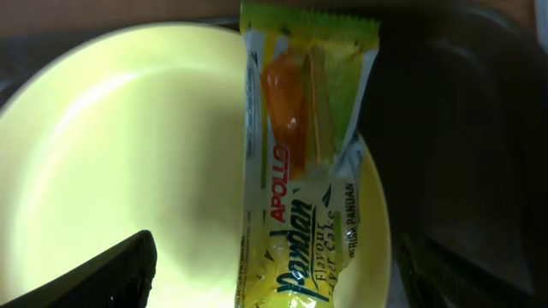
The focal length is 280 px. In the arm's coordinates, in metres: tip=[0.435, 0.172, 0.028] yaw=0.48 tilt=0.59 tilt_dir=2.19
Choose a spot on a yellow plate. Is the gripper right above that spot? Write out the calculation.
Yellow plate: pixel (129, 154)
Spot straight below the gripper: (274, 247)
Gap right in the image ~ -0.075 m
Gap up in the image ~ 0.040 m
Image right, in the arm's axes = (cos(yaw), sin(yaw)) = (cos(0.48), sin(0.48)) = (0.887, 0.462)
Image up, in the arm's axes = (-sin(yaw), cos(yaw)) = (-0.462, 0.887)
Move = gap right * image right + gap up * image up = -0.075 * (0.887, 0.462) + 0.040 * (-0.462, 0.887) = (-0.085, 0.001) m
Target = tip + move = (0.435, 0.172) + (-0.085, 0.001) = (0.350, 0.173) m
Distance to move = sqrt((-0.085)**2 + 0.001**2) = 0.085 m
Lined up (within 0.02 m)? 0.085 >= 0.02, so no
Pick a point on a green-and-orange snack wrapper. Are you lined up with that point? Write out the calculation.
Green-and-orange snack wrapper: pixel (300, 172)
Spot straight below the gripper: (274, 247)
Gap right in the image ~ 0.010 m
Gap up in the image ~ 0.028 m
Image right, in the arm's axes = (cos(yaw), sin(yaw)) = (cos(0.48), sin(0.48)) = (0.887, 0.462)
Image up, in the arm's axes = (-sin(yaw), cos(yaw)) = (-0.462, 0.887)
Move = gap right * image right + gap up * image up = 0.010 * (0.887, 0.462) + 0.028 * (-0.462, 0.887) = (-0.004, 0.029) m
Target = tip + move = (0.435, 0.172) + (-0.004, 0.029) = (0.431, 0.201) m
Distance to move = sqrt((-0.004)**2 + 0.029**2) = 0.029 m
Lined up (within 0.02 m)? 0.029 >= 0.02, so no
